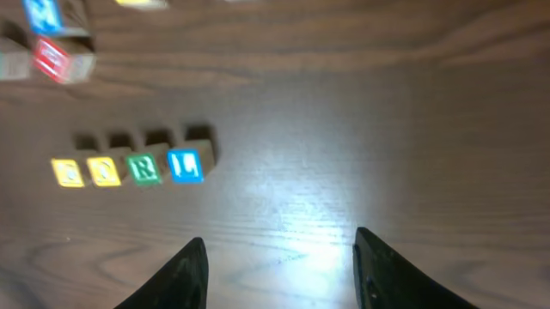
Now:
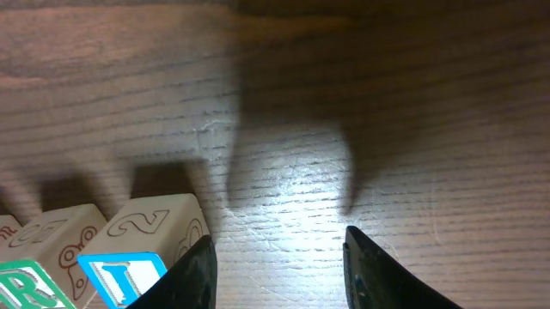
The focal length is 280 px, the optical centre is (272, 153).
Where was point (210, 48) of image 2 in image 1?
[221, 85]
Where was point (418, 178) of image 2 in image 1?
[292, 137]
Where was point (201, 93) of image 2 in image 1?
[216, 100]
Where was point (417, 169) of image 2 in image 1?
[291, 133]
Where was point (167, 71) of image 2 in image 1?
[205, 92]
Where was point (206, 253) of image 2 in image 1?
on the gripper
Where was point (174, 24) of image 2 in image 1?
[210, 77]
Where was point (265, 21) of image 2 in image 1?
[238, 78]
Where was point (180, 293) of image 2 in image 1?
on the gripper
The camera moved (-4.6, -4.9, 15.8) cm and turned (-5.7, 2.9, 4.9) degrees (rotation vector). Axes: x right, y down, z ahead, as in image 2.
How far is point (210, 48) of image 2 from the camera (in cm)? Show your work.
In image 1: (221, 85)
Lens distortion: small
Without the rotation = (221, 85) rotated by (5.7, -2.9, -4.9) degrees = (197, 59)
Disparity in x = 197 − 210 = -13 px
Pixels from centre = 197 − 272 = -75 px
Depth = (focal length × move right − pixels from centre × move ahead) / disparity = (280 × (-4.6) − (-75) × 15.8) / (-13) = (-1288 − (-1185)) / (-13) = -103 / (-13) = 7.9 cm
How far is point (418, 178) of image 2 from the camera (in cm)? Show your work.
In image 1: (292, 137)
Lens distortion: small
Without the rotation = (292, 137) rotated by (5.7, -2.9, -4.9) degrees = (275, 108)
Disparity in x = 275 − 418 = -143 px
Pixels from centre = 275 − 272 = 3 px
Depth = (focal length × move right − pixels from centre × move ahead) / disparity = (280 × (-4.6) − 3 × 15.8) / (-143) = (-1288 − 47.4) / (-143) = -1335.4 / (-143) = 9.3 cm
